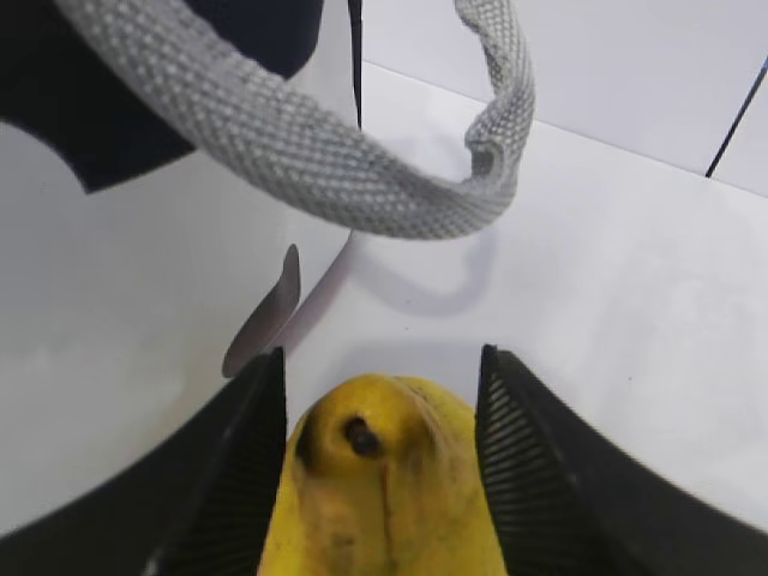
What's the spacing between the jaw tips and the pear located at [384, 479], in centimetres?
1.8 centimetres

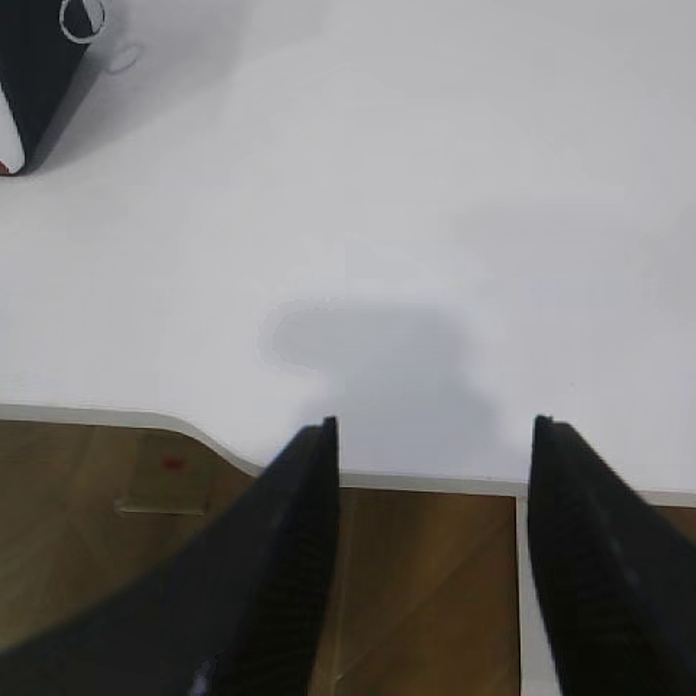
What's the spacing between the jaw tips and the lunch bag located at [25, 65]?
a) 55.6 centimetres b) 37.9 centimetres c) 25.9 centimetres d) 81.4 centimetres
b

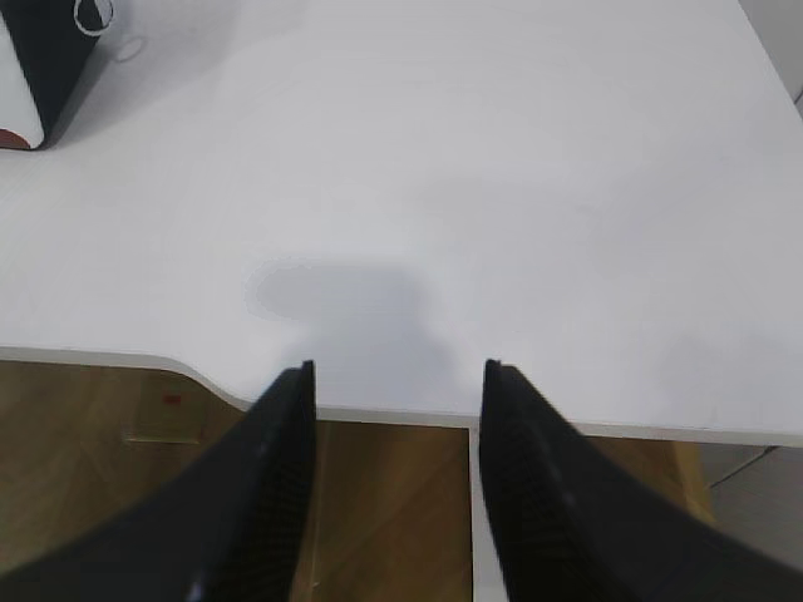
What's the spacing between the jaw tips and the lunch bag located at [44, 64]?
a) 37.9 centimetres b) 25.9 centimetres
a

